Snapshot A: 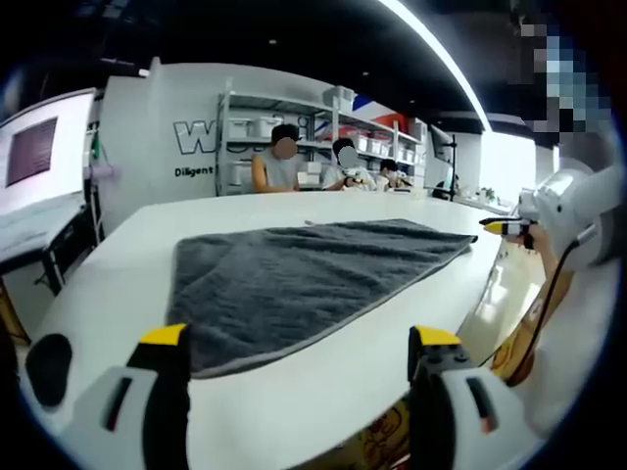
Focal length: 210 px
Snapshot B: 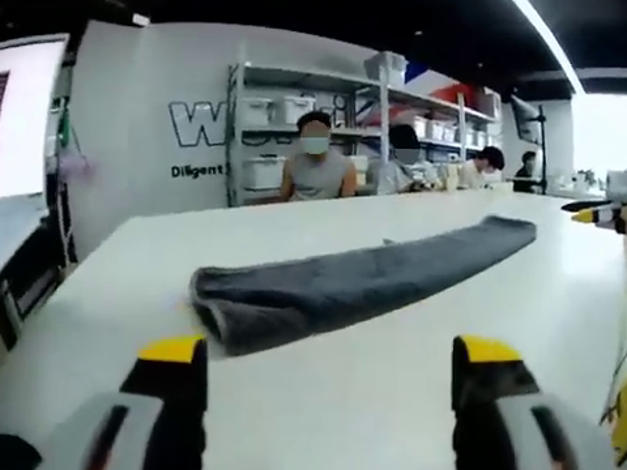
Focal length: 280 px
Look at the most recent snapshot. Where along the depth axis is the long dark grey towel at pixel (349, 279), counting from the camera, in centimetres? 34 centimetres
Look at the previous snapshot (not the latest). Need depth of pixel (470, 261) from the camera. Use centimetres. 37 centimetres
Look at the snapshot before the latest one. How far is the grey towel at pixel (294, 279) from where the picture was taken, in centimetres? 28 centimetres
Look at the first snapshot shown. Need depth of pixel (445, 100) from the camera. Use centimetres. 333 centimetres
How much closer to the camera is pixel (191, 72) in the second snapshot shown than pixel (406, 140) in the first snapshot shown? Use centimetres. 187 centimetres
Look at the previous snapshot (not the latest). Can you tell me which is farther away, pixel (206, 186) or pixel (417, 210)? Pixel (206, 186)
